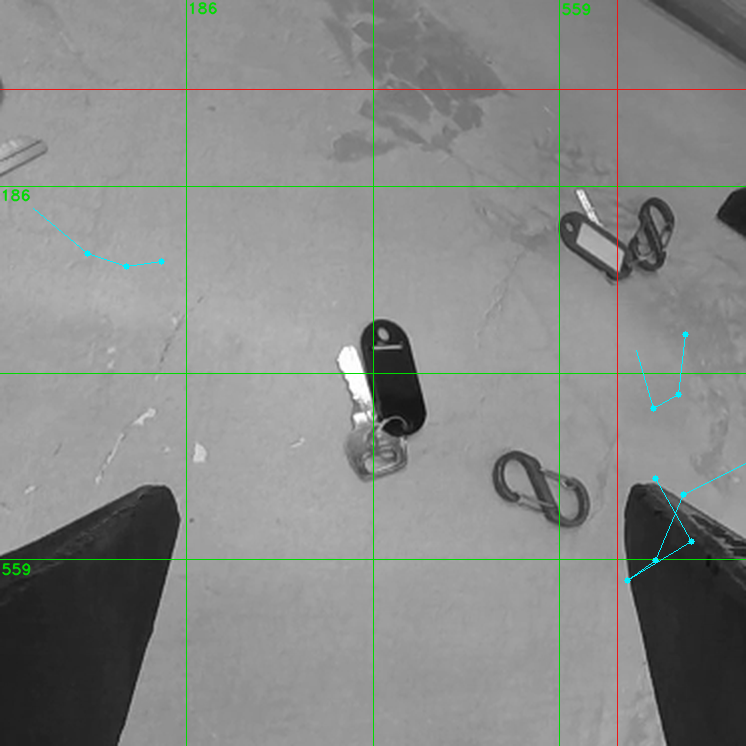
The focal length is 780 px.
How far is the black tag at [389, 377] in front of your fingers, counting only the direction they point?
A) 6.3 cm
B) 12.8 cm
B) 12.8 cm
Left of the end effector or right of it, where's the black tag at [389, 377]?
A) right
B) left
B) left
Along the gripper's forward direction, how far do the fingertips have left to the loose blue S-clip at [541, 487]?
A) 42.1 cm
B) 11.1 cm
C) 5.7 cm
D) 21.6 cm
B) 11.1 cm
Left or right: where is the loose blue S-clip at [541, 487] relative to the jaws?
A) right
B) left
A) right
